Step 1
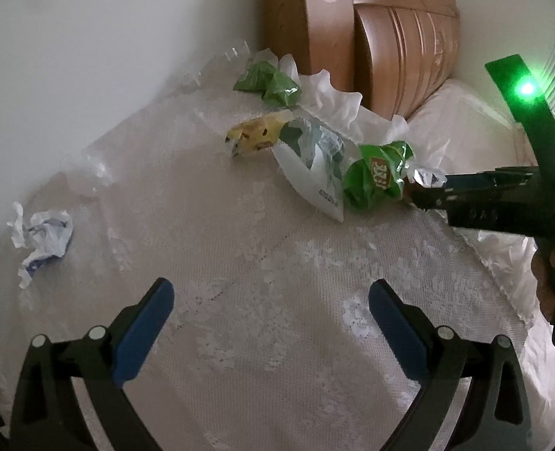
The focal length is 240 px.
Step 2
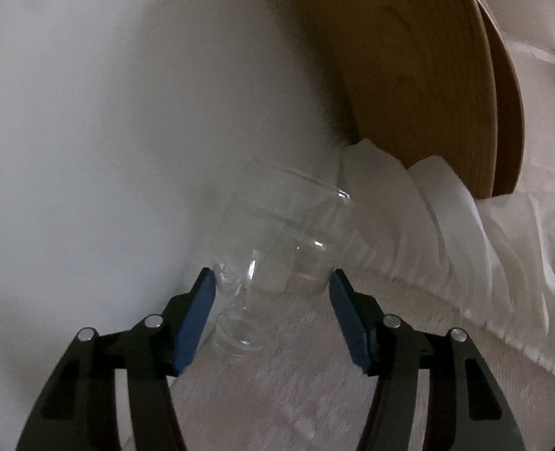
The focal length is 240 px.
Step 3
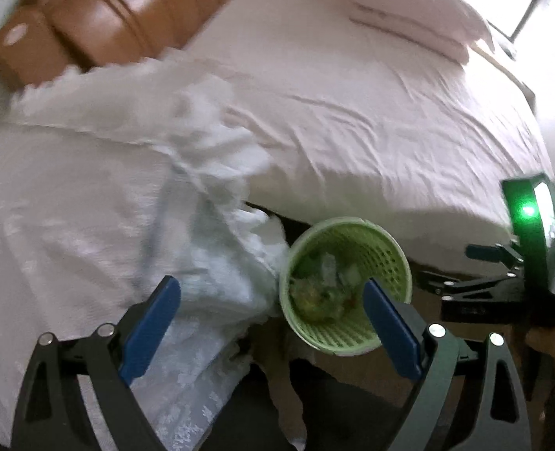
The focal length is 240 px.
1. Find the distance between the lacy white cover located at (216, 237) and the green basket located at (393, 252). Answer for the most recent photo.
The distance is about 36.5 cm.
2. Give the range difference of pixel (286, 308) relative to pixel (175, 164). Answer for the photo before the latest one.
Depth difference is 5.6 cm.
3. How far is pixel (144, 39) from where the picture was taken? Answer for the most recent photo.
Around 44.7 cm.
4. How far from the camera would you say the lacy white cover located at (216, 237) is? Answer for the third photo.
The depth is 28.4 cm.
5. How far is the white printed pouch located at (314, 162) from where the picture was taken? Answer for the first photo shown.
The camera is 18.3 cm from the white printed pouch located at (314, 162).
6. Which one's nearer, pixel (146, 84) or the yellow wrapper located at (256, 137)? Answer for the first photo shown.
the yellow wrapper located at (256, 137)
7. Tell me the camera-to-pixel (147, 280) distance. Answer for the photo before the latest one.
That's 10.5 cm.
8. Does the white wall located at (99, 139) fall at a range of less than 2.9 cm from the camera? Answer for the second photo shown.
no
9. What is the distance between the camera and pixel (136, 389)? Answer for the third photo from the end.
Somewhere near 13.7 cm.
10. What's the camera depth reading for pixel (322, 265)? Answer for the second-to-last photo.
14.9 cm.
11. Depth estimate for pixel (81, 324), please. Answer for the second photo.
Somewhere near 8.4 cm.
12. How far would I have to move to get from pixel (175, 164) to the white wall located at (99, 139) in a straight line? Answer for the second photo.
Estimated: 3.6 cm.
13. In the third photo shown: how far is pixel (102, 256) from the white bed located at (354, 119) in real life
Around 61.6 cm, point to point.
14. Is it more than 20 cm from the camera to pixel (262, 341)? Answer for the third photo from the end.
no
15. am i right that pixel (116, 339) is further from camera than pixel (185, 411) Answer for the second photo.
no
